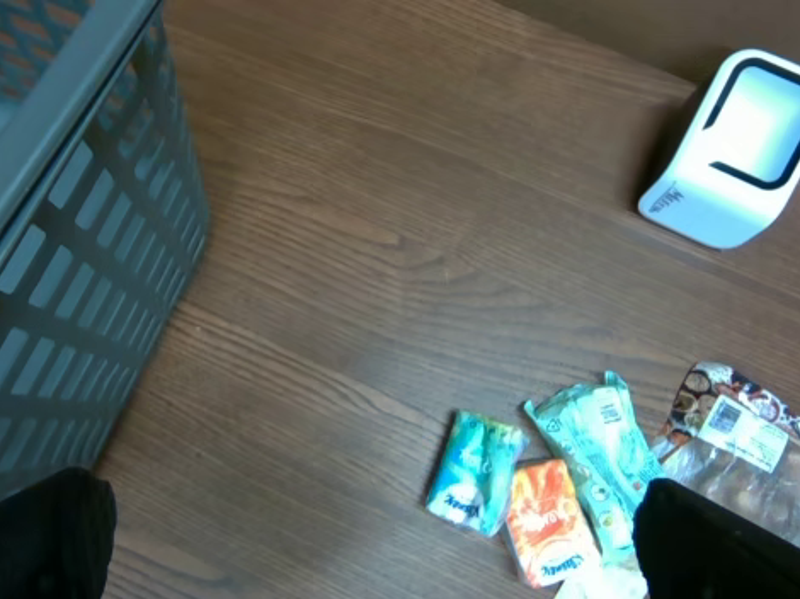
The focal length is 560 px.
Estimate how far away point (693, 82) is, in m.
0.504
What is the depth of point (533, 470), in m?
0.391
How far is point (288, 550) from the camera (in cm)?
39.4
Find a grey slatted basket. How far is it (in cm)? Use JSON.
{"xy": [17, 211], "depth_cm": 16.2}
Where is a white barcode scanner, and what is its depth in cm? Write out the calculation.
Pixel: (717, 196)
Edge pixels: (689, 123), (798, 180)
Apparent span = √((798 - 689)² + (180 - 123)²) = 123 px
Real span ≈ 8.9 cm
Distance from the camera = focal length · real span / apparent span = 560 · 8.9 / 123 = 40.5 cm
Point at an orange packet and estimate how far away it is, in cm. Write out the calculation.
Pixel: (555, 550)
Edge pixels: (509, 536), (581, 508)
Apparent span = √((581 - 509)² + (536 - 508)²) = 77 px
Real span ≈ 5.3 cm
Distance from the camera = focal length · real span / apparent span = 560 · 5.3 / 77 = 38.5 cm
